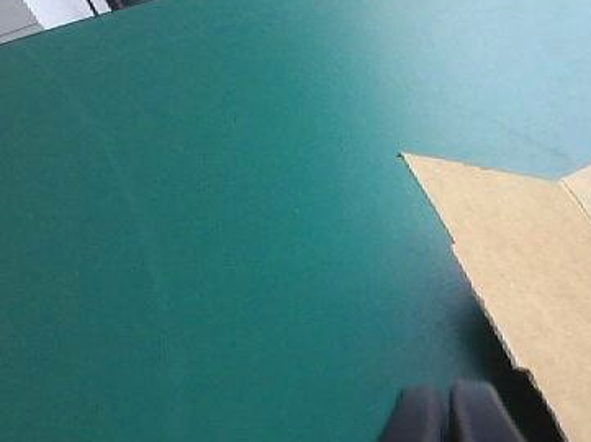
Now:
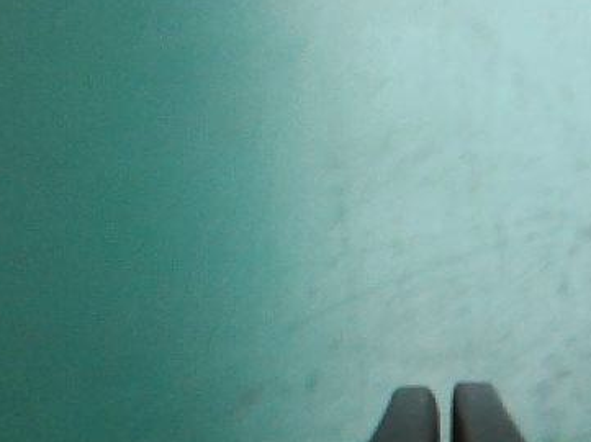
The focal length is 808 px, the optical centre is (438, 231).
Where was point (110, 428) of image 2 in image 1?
[349, 414]
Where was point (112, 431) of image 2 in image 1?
[350, 415]
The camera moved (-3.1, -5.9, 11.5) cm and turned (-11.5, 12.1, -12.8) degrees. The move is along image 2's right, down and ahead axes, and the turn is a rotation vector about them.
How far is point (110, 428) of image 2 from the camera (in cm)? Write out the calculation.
Same point in image 1: (349, 414)
Lens distortion: small
Without the rotation = (349, 414) rotated by (11.5, -12.1, 12.8) degrees = (152, 210)
Shift in y = 210 - 428 = -218 px
Pixels from centre = 210 - 231 = -21 px
Depth = (focal length × move down - pixels from centre × move ahead) / shift = (808 × (-5.9) - (-21) × 11.5) / (-218) = (-4767.2 - (-241.5)) / (-218) = -4525.7 / (-218) = 20.8 cm
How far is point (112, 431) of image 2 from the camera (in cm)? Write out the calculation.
Same point in image 1: (350, 415)
Lens distortion: small
Without the rotation = (350, 415) rotated by (11.5, -12.1, 12.8) degrees = (153, 211)
Shift in y = 211 - 431 = -220 px
Pixels from centre = 211 - 231 = -20 px
Depth = (focal length × move down - pixels from centre × move ahead) / shift = (808 × (-5.9) - (-20) × 11.5) / (-220) = (-4767.2 - (-230)) / (-220) = -4537.2 / (-220) = 20.6 cm
